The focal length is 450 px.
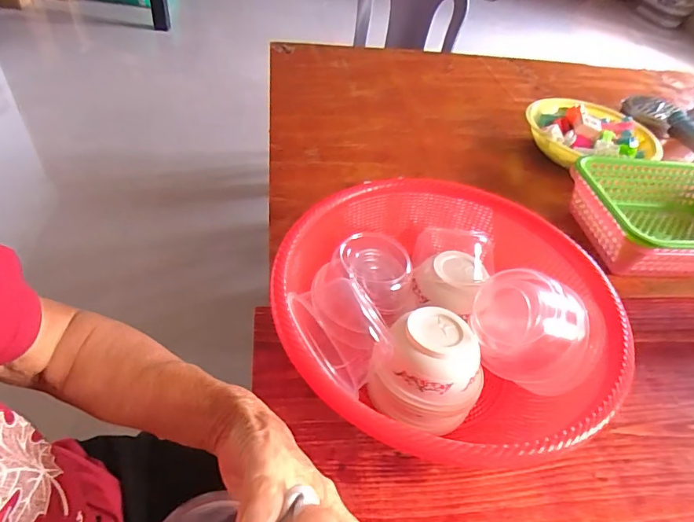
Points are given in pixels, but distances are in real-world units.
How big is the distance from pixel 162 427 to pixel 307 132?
65.5cm

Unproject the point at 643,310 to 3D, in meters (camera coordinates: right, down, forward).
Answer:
(0.412, 0.069, 0.623)

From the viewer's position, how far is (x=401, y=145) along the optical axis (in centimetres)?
86.9

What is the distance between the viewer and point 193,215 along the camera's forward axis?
147.8 cm

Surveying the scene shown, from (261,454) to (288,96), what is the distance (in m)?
0.858

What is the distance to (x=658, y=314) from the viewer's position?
2.039ft

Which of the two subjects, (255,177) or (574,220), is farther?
(255,177)

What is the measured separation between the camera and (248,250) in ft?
4.343

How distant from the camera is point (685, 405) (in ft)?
1.704

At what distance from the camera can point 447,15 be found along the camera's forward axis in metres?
1.485

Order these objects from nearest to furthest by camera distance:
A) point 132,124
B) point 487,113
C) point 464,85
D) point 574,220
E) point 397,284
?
point 397,284
point 574,220
point 487,113
point 464,85
point 132,124

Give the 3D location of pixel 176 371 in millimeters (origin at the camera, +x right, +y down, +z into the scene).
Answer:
(-125, 81, 329)

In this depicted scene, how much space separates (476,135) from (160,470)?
83.1cm

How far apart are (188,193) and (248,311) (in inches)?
21.79

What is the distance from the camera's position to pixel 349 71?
1106 mm

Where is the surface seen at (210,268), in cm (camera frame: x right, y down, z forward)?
(-39.0, 2.1, 127.7)

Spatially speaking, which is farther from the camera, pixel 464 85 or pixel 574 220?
pixel 464 85

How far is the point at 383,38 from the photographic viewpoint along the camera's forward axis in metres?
1.718

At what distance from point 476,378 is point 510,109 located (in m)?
0.819

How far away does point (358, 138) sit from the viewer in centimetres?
87.1

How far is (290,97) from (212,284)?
1.877 ft

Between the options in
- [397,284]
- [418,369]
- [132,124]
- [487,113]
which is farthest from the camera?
[132,124]

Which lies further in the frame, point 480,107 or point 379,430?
point 480,107
